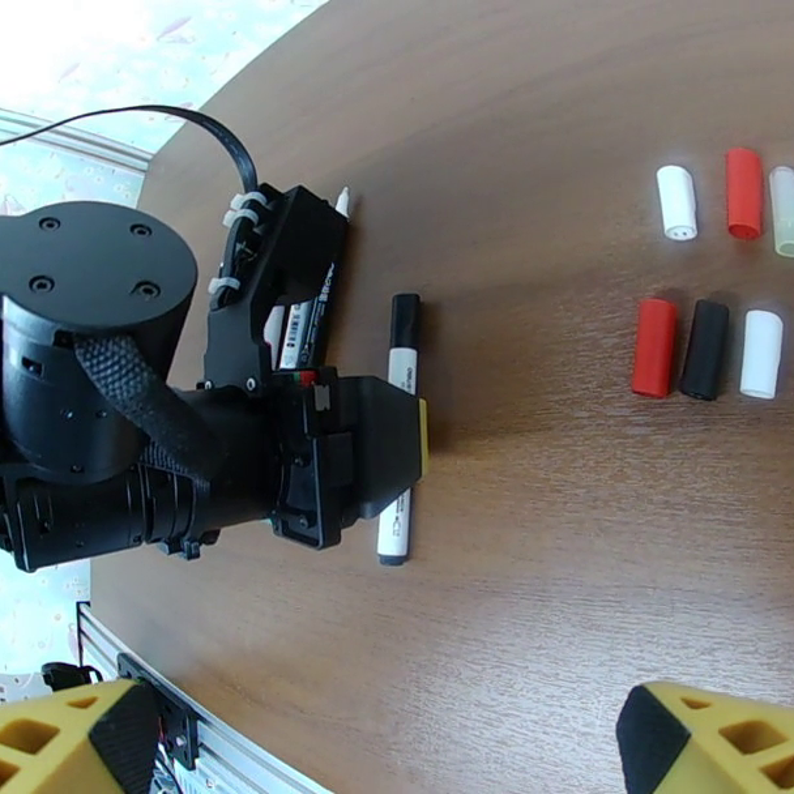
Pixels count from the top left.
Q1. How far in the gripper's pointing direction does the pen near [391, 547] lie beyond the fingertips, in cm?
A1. 16.5 centimeters

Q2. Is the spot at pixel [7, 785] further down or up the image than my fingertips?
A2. down

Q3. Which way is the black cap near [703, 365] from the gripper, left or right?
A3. right

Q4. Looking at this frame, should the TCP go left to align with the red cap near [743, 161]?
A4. no

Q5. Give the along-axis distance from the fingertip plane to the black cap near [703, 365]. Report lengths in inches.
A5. 4.6 inches

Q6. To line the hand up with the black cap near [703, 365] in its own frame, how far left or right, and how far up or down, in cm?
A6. 11.1 centimeters right and 2.4 centimeters up

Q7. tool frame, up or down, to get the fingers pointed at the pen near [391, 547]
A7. down

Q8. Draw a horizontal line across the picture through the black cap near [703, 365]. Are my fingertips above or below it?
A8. below

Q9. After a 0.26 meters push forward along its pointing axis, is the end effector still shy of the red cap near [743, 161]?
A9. no

